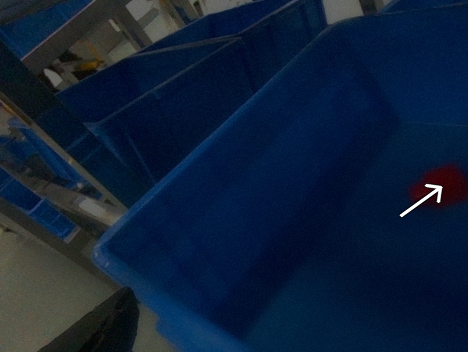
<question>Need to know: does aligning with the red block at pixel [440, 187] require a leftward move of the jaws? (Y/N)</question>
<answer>N</answer>
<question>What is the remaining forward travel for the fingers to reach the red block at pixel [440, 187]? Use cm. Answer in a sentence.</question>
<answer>Measured along the approach axis, the fingertips are short of the red block at pixel [440, 187] by 29.8 cm.</answer>
